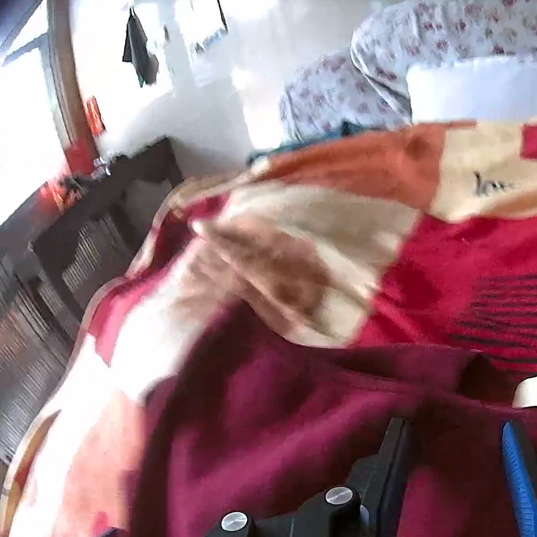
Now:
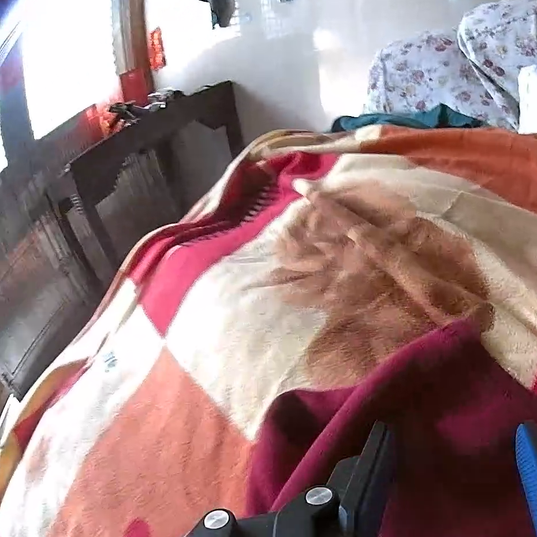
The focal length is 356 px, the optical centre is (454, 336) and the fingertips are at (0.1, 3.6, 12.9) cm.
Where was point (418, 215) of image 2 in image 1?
[277, 229]
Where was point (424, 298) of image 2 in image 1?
[270, 295]
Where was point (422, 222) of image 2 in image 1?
[280, 234]
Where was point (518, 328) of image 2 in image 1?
[347, 303]
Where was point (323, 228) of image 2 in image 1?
[210, 257]
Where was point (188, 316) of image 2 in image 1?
[122, 347]
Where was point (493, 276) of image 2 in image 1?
[333, 264]
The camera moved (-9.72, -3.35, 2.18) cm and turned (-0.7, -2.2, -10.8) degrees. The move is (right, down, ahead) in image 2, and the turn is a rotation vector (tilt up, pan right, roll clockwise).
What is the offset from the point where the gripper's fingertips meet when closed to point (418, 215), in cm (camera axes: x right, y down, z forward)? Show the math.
In image 1: (277, 229)
Lens distortion: too large to triangulate
Depth ≈ 25.6 cm
Right of the camera ≈ -2.8 cm
Down from the camera ≈ -9.1 cm
Offset = (right, down, depth) − fingertips = (-2.8, -9.1, 25.6) − (0.1, 3.6, 12.9) = (-2.9, -12.7, 12.7) cm
Between the fingers? no
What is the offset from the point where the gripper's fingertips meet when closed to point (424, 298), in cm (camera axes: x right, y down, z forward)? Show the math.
In image 1: (270, 295)
Lens distortion: too large to triangulate
Depth ≈ 21.4 cm
Right of the camera = (x − centre x) × depth ÷ focal length = (424 − 454) × 21.4 ÷ 356 = -1.8 cm
Down from the camera = (y − centre y) × depth ÷ focal length = (298 − 336) × 21.4 ÷ 356 = -2.3 cm
Offset = (right, down, depth) − fingertips = (-1.8, -2.3, 21.4) − (0.1, 3.6, 12.9) = (-1.9, -5.9, 8.5) cm
Between the fingers? no
